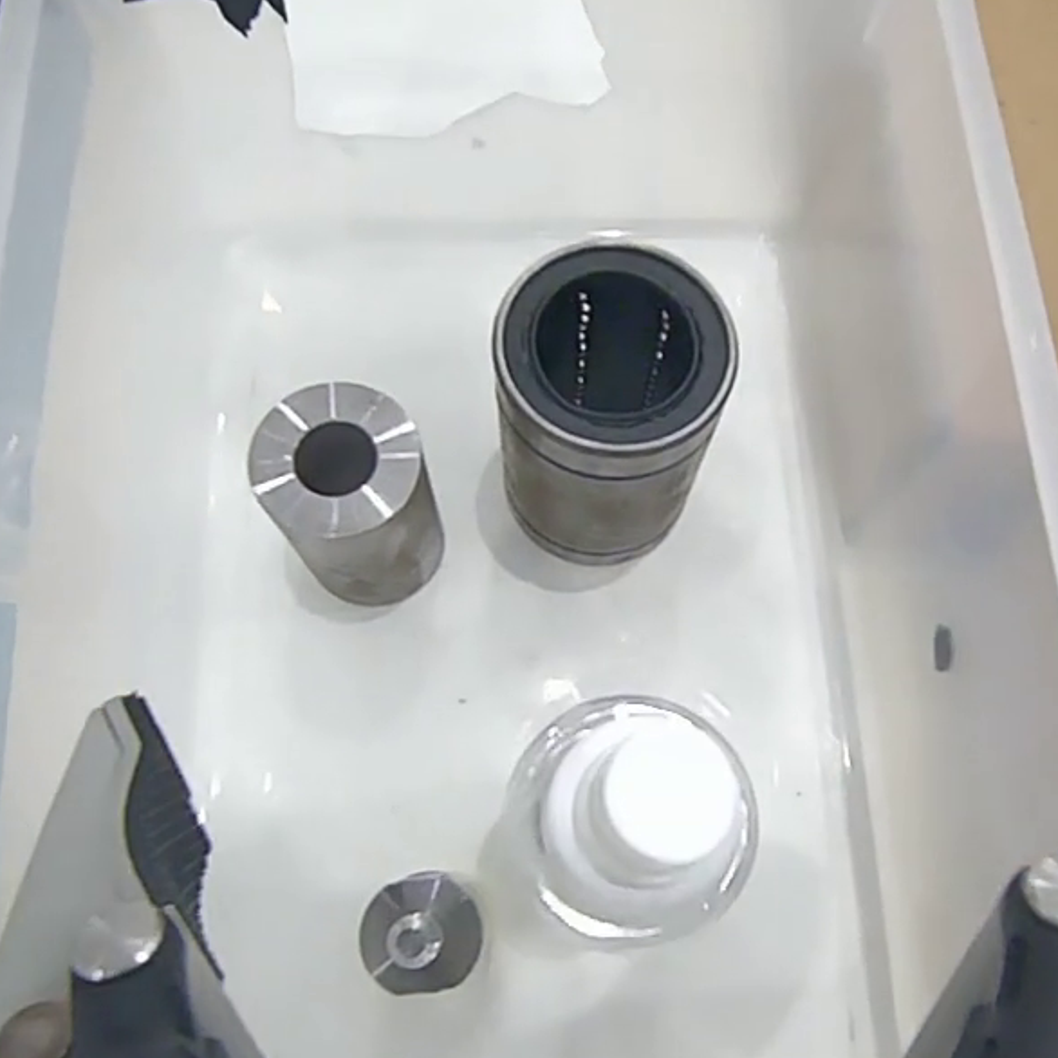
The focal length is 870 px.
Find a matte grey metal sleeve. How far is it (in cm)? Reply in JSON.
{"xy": [342, 501], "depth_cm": 18.9}
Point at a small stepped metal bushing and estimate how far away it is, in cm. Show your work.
Location: (419, 928)
Edges: (360, 933), (482, 933)
Apparent size = 482 - 360 = 122 px
Real size: about 2.4 cm
Distance from the camera = focal length * real size / apparent size = 870 * 2.4 / 122 = 17.1 cm
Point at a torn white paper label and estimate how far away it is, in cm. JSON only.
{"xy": [446, 53], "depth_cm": 20.8}
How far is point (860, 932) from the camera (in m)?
0.226
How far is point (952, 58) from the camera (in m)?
0.176
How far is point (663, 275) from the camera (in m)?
0.187
